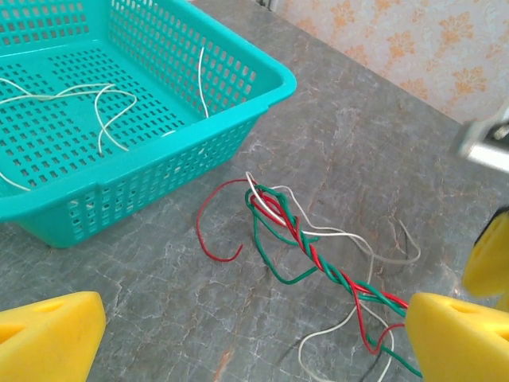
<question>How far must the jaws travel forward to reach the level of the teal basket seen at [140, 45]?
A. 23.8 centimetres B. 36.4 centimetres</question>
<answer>B.</answer>
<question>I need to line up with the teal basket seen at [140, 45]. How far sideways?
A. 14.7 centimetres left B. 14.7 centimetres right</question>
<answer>A.</answer>
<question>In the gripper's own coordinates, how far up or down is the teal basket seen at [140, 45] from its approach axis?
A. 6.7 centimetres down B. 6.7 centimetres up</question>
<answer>B.</answer>
